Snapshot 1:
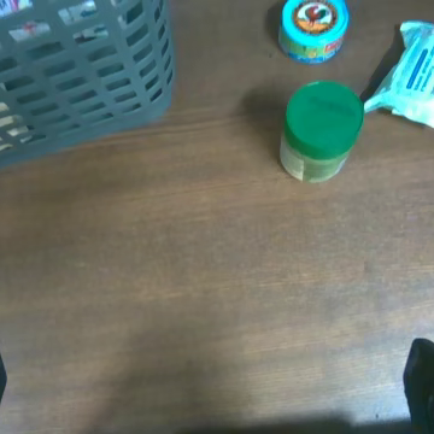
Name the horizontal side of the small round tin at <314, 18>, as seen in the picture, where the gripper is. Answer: left
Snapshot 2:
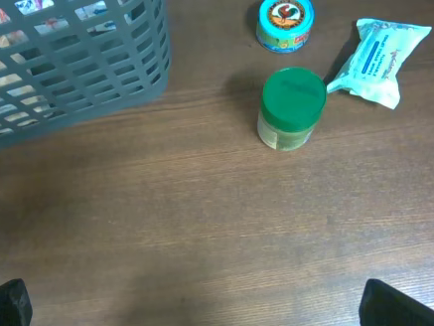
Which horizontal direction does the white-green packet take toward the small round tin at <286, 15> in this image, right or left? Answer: left
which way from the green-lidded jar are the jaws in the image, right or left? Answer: left
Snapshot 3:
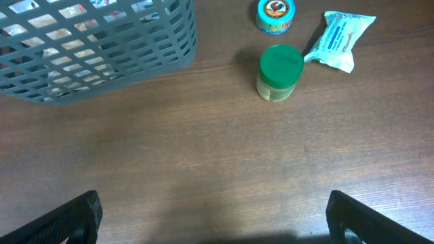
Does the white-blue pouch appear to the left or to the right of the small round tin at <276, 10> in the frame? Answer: right
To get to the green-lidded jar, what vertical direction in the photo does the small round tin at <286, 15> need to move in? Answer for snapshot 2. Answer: down
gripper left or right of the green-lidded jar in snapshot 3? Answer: left
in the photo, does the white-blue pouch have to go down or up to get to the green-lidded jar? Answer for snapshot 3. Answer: down
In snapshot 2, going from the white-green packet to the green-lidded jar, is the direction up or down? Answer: down
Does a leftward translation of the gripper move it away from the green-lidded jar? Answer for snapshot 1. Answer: yep
